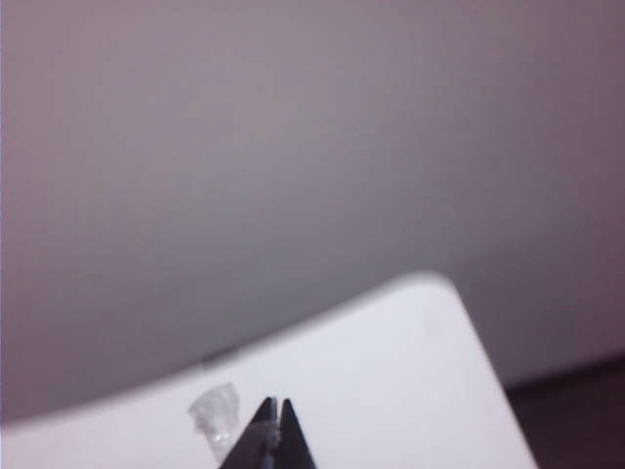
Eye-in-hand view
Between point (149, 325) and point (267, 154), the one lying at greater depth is point (149, 325).
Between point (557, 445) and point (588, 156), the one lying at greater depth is point (557, 445).
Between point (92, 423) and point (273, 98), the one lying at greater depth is point (273, 98).
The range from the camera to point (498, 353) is 40.6 in.
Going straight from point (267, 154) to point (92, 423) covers 18.3 in.
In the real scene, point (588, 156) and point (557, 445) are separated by 27.2 in, point to point.
